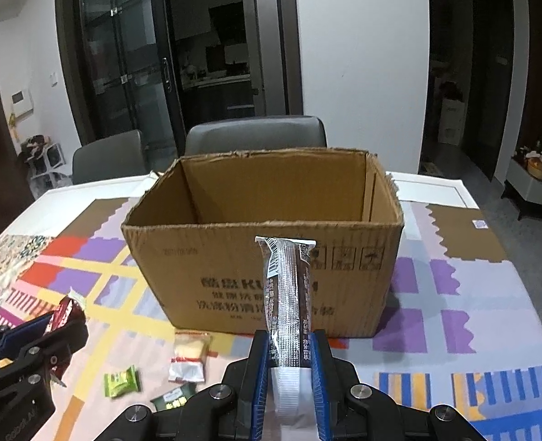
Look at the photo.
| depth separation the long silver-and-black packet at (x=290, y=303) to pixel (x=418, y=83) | 96.1 centimeters |
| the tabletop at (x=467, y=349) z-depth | 23.0 centimeters |
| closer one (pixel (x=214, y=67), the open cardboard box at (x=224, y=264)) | the open cardboard box at (x=224, y=264) |
